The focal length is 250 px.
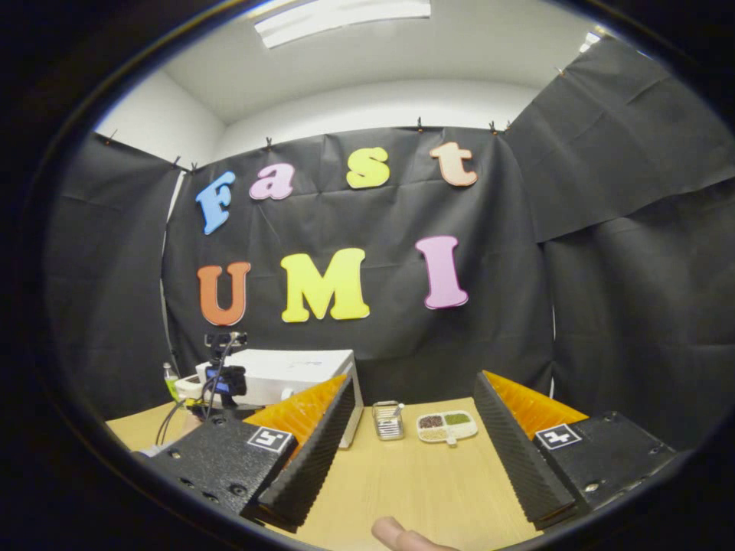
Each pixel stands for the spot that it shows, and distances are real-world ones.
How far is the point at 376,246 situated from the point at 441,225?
0.885ft

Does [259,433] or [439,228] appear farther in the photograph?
[439,228]

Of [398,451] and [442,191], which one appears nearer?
[398,451]

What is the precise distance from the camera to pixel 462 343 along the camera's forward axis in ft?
2.696

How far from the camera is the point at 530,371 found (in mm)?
738

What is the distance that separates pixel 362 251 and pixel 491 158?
0.761 metres

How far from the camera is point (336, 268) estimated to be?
37.26 inches

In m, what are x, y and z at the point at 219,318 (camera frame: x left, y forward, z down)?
(0.674, 0.939, 0.209)

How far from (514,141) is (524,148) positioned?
0.297ft

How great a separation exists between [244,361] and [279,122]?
167.5cm

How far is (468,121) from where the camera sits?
1.105 metres

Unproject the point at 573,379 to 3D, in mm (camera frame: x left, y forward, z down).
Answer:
(-714, 559, 428)

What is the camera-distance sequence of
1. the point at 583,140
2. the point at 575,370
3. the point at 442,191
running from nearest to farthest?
the point at 583,140
the point at 575,370
the point at 442,191

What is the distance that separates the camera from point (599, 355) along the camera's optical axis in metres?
0.463

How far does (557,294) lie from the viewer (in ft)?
2.324

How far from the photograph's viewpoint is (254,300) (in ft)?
3.123

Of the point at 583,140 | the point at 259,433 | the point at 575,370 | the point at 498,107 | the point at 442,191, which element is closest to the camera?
the point at 259,433

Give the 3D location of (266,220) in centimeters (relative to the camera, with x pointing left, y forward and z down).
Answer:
(46.0, 101.6, -28.0)

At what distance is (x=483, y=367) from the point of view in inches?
31.07

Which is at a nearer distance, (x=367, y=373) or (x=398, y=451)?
(x=398, y=451)

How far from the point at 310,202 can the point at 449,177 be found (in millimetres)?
607

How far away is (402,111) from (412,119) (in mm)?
110

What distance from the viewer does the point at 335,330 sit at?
897 mm
